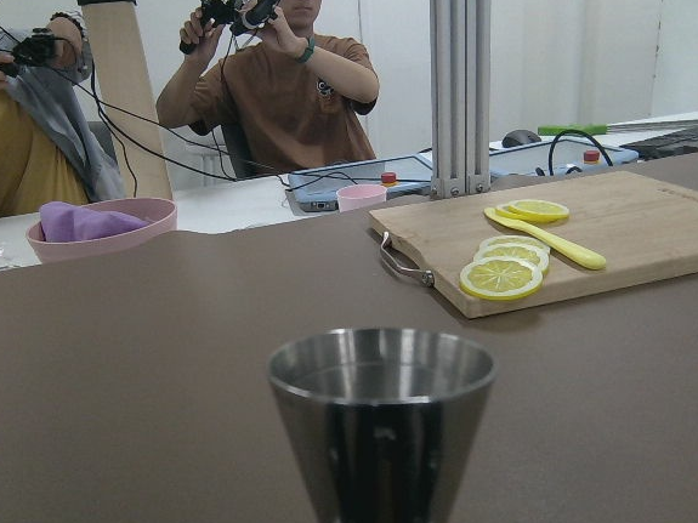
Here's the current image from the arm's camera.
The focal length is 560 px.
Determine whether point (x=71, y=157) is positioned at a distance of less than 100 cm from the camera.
Nope
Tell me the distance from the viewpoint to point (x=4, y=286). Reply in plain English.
54.3 cm from the camera.
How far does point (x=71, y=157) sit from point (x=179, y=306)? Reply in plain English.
About 117.1 cm.
